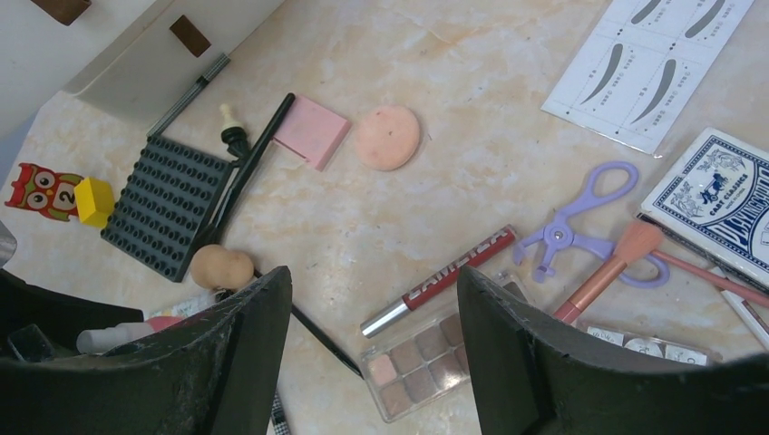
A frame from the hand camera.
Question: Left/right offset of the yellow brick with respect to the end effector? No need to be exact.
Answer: left: 0.31 m

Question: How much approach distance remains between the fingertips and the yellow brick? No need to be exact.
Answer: roughly 0.21 m

